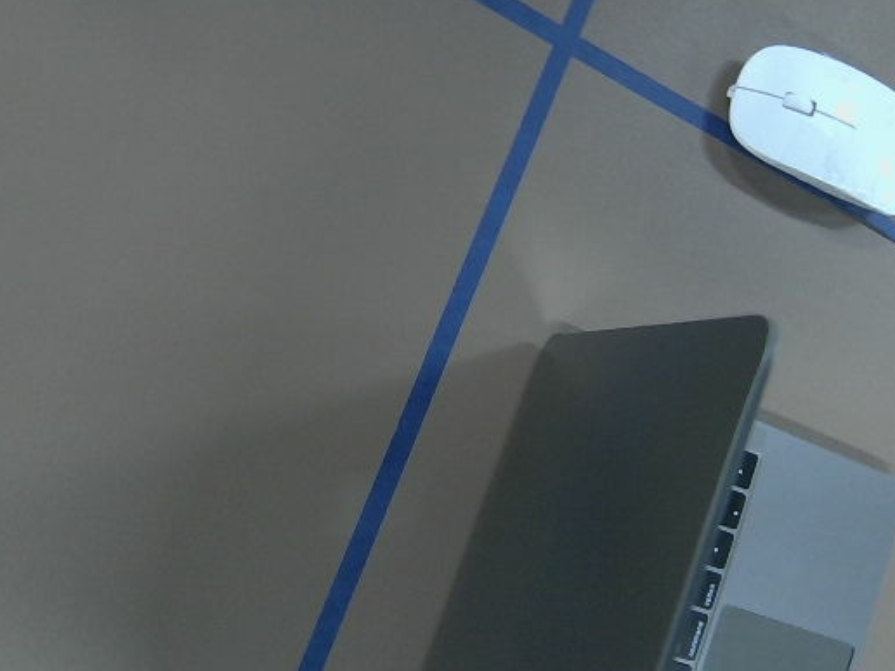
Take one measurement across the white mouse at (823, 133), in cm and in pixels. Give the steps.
True span ~ 5.8 cm
Edges: (802, 177), (856, 70)
Apparent span = sqrt((856 - 802)**2 + (177 - 70)**2) = 120 px
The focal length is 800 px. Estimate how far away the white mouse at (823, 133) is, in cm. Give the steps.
Distance = focal length * true span / apparent span = 800 * 5.8 / 120 = 38.7 cm
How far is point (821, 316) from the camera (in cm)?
39.4
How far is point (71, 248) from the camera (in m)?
0.294
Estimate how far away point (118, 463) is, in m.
0.298
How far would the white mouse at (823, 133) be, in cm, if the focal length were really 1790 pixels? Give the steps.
Distance = focal length * true span / apparent span = 1790 * 5.8 / 120 = 86.5 cm
